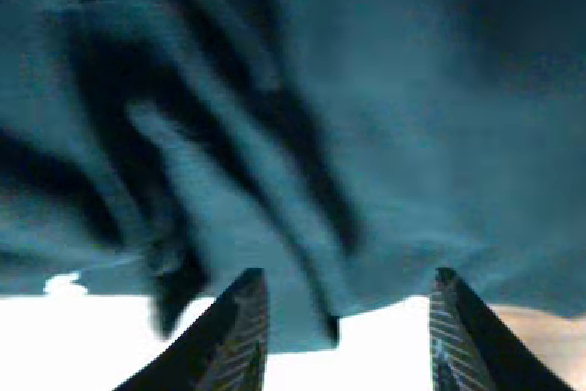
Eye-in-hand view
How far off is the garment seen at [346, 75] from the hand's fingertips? 0.080 m
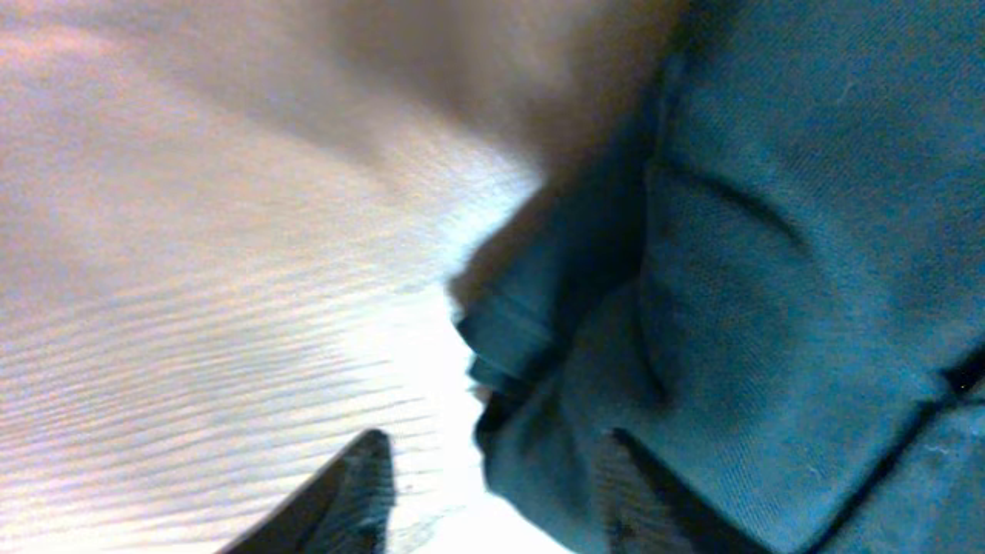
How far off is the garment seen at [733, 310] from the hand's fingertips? 0.069 m
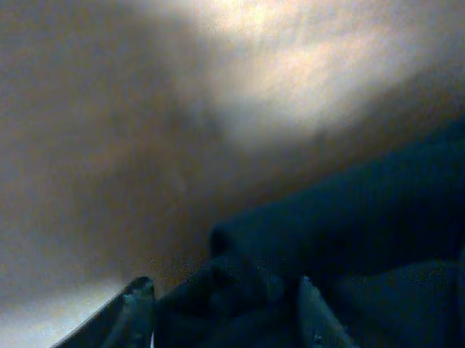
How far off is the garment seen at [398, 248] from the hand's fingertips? 0.068 m
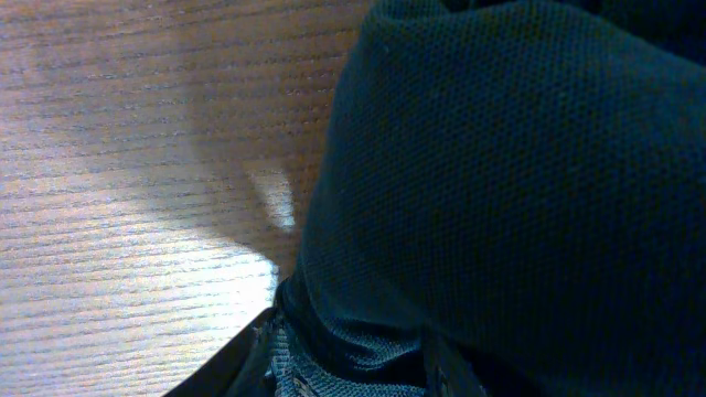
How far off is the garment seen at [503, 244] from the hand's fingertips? 0.050 m
